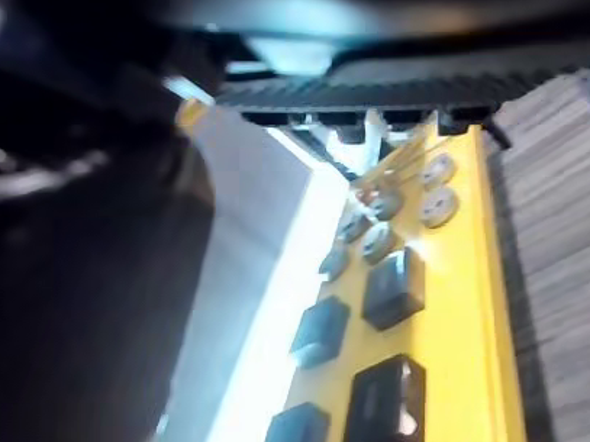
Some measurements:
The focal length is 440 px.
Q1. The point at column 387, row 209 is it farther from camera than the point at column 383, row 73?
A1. Yes

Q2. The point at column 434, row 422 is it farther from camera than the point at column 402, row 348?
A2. No

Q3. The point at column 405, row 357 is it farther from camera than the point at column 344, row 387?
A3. No

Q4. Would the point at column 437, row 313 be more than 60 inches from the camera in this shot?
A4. No

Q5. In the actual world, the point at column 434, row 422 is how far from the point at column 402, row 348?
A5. 5.3 inches

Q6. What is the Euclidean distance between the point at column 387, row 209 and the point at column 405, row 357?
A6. 16.3 inches

